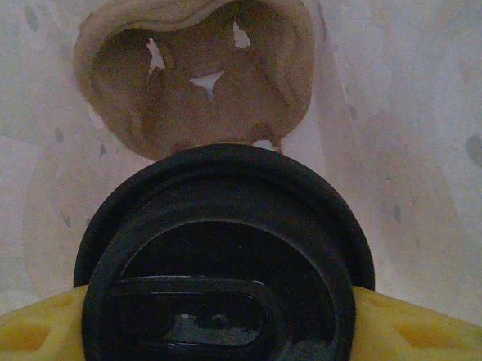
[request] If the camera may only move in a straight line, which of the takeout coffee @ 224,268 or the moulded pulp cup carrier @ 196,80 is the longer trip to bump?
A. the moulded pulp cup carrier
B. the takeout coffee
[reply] A
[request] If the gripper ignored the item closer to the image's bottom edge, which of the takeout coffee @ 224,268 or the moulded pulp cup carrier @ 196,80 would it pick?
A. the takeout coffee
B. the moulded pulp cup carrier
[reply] B
